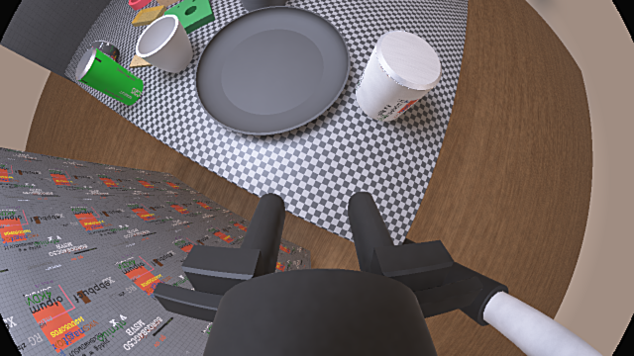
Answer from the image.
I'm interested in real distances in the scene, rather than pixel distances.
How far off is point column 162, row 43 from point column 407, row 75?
0.373 meters
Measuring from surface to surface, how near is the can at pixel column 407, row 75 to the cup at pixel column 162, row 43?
0.260 meters
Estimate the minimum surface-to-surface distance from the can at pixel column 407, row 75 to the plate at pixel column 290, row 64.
0.016 meters
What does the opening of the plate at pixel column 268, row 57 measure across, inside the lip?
0.217 meters
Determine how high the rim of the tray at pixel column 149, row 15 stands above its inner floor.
0.011 meters
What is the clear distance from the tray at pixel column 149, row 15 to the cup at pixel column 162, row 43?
0.132 meters
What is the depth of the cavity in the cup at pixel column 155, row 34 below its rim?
0.071 meters
